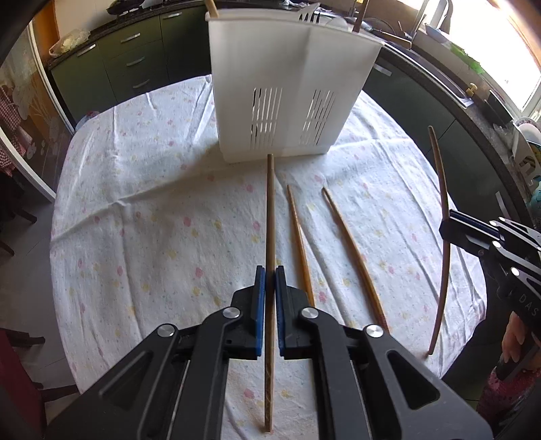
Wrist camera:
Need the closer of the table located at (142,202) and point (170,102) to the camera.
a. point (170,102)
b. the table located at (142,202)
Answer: b.
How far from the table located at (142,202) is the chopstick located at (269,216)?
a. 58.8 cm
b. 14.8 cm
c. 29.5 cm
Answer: b.
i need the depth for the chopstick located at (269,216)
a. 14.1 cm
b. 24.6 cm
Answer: a.
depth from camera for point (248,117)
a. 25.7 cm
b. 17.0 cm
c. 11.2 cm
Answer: b.
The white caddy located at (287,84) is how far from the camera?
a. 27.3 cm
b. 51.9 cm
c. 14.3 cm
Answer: c.
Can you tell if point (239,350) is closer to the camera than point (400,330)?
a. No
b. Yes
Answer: b.
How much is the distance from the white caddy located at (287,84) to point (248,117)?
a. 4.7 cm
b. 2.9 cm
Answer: a.
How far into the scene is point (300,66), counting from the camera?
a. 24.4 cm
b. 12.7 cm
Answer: b.
